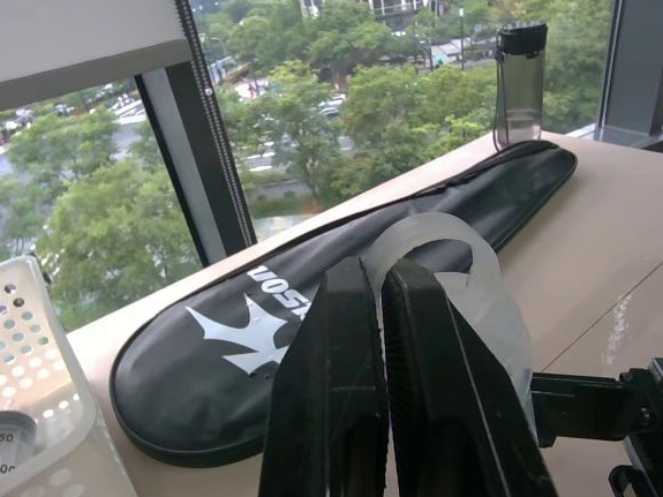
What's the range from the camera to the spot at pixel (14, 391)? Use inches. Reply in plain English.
Close to 14.1in.
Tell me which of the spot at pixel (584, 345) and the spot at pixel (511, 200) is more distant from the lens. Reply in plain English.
The spot at pixel (511, 200) is the more distant one.
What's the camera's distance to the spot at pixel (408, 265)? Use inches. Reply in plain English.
Roughly 3.5in.
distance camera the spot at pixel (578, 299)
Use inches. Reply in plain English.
That's 16.5in.
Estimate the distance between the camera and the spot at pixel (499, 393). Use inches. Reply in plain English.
Approximately 2.4in.
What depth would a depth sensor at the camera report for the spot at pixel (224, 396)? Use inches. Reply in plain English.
Maybe 13.5in.
